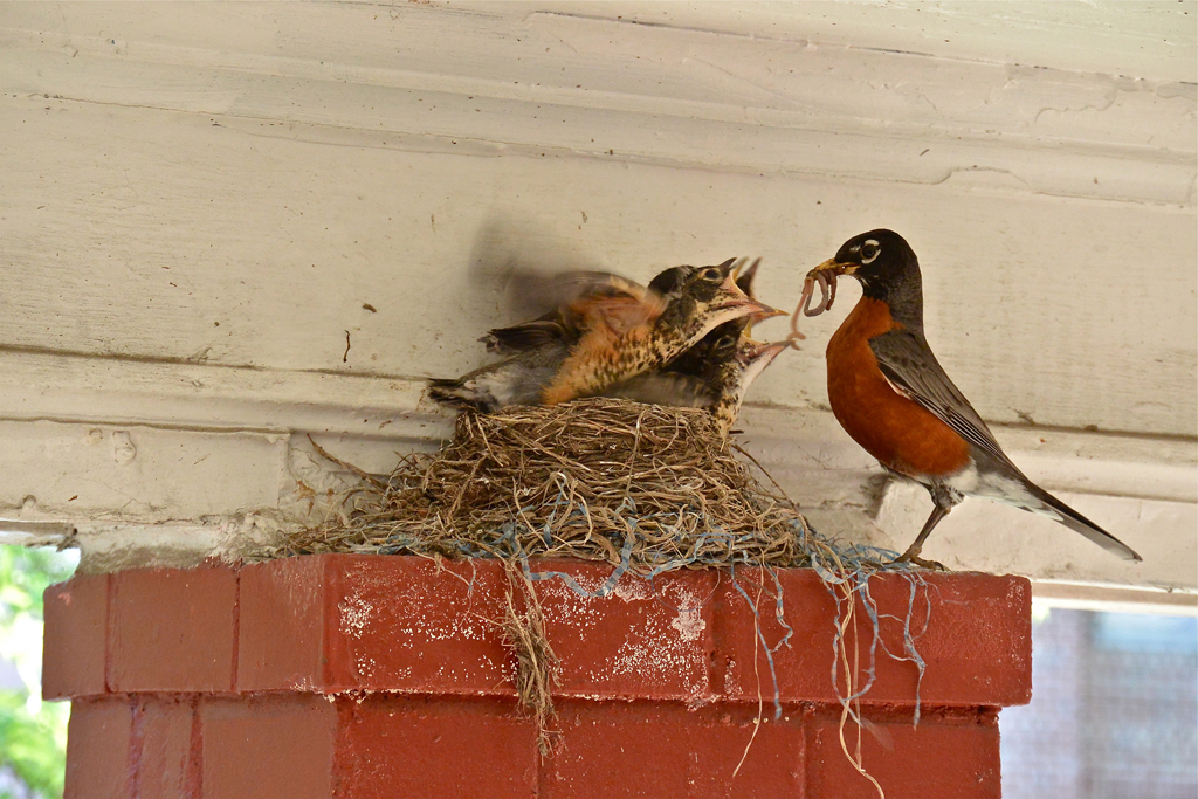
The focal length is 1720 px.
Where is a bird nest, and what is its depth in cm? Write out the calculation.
Position in the image: (598, 514)
Edges: (315, 447), (918, 581)
Apparent span = sqrt((918 - 315)^2 + (581 - 447)^2) = 618 px
True span ≈ 32.0 cm
Depth = focal length * true span / apparent span = 1720 * 32.0 / 618 = 89.1 cm
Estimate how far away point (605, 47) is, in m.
1.03
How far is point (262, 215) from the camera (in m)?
1.02
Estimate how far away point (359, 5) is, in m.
1.01
